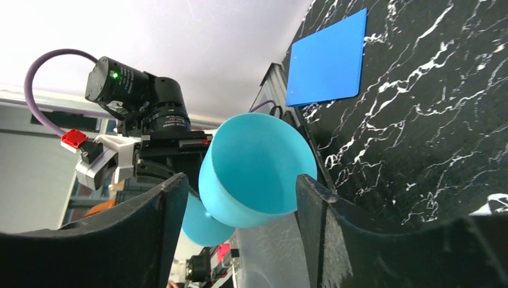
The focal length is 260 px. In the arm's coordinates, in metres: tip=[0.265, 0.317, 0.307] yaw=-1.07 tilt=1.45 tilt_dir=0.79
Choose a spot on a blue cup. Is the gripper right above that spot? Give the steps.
Blue cup: at (260, 154)
Going straight down, the gripper lands at: (506, 206)
Gap right in the picture ≈ -0.040 m
Gap up in the picture ≈ 0.032 m
Picture right, in the arm's axes = (cos(yaw), sin(yaw)) = (cos(-1.07), sin(-1.07)) = (0.480, -0.877)
Picture up, in the arm's axes = (-sin(yaw), cos(yaw)) = (0.877, 0.480)
Move = gap right × picture right + gap up × picture up = -0.040 × (0.480, -0.877) + 0.032 × (0.877, 0.480) = (0.009, 0.050) m
Target = tip + move = (0.265, 0.317) + (0.009, 0.050) = (0.274, 0.367) m
Distance to move = √(0.009² + 0.050²) = 0.051 m
Lined up (within 0.02 m)? 0.051 ≥ 0.02, so no
